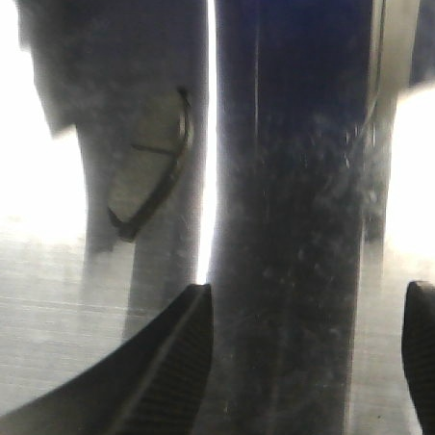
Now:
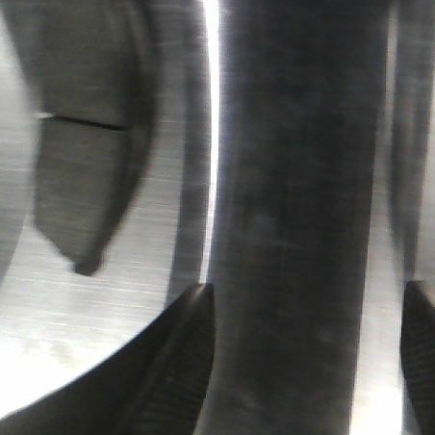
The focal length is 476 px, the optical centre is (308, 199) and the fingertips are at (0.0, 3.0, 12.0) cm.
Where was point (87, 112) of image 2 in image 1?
[156, 144]
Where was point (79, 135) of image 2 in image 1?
[148, 155]
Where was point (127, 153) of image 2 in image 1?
[171, 167]
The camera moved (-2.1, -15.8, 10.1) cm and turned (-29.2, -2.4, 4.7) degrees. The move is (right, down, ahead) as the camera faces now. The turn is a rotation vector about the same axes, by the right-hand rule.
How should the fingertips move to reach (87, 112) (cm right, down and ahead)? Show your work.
Match in image 1: (156, 144)
Lens distortion: small
Corrected for the turn = (156, 144) rotated by (29.2, 2.4, -4.7) degrees = (132, -124)
Disparity in y = -124 - 112 = -236 px
Pixels from centre = -124 - 199 = -323 px
Depth = (focal length · move down - pixels from centre · move ahead) / disparity = (476 · (-15.8) - (-323) · 10.1) / (-236) = (-7520.8 - (-3262.3)) / (-236) = -4258.5 / (-236) = 18.0 cm
Right of the camera = (x - centre x) · depth / focal length = (87 - 308) · 18.0 / 476 = -8.4 cm
Down from the camera = (y - centre y) · depth / focal length = (112 - 199) · 18.0 / 476 = -3.3 cm
Offset = (right, down, depth) - fingertips = (-8.4, -3.3, 18.0) - (0.0, 3.0, 12.0) = (-8.4, -6.3, 6.0) cm
If I closed now, would that point be between the fingertips? no
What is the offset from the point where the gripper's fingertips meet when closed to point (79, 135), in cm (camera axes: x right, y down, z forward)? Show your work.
Match in image 1: (148, 155)
Lens distortion: small
Corrected for the turn = (148, 155) rotated by (29.2, 2.4, -4.7) degrees = (126, -108)
Disparity in y = -108 - 135 = -243 px
Pixels from centre = -108 - 199 = -307 px
Depth = (focal length · move down - pixels from centre · move ahead) / disparity = (476 · (-15.8) - (-307) · 10.1) / (-243) = (-7520.8 - (-3100.7)) / (-243) = -4420.1 / (-243) = 18.2 cm
Right of the camera = (x - centre x) · depth / focal length = (79 - 308) · 18.2 / 476 = -8.8 cm
Down from the camera = (y - centre y) · depth / focal length = (135 - 199) · 18.2 / 476 = -2.4 cm
Offset = (right, down, depth) - fingertips = (-8.8, -2.4, 18.2) - (0.0, 3.0, 12.0) = (-8.8, -5.4, 6.2) cm
If I closed now, would that point be between the fingertips? no
